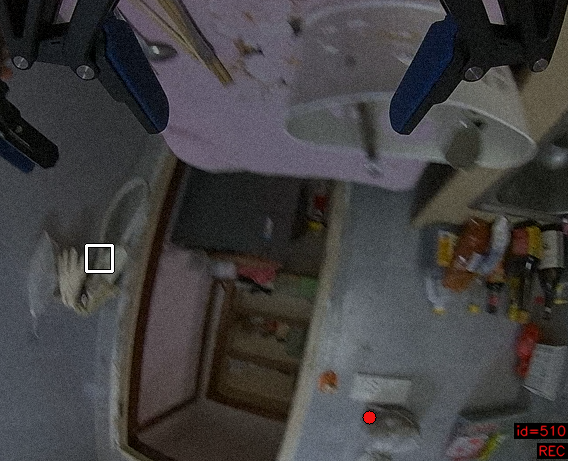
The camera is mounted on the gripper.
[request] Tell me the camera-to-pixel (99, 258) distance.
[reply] Pixel (99, 258) sits about 78.5 cm away.
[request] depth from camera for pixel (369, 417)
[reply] Around 63.3 cm.
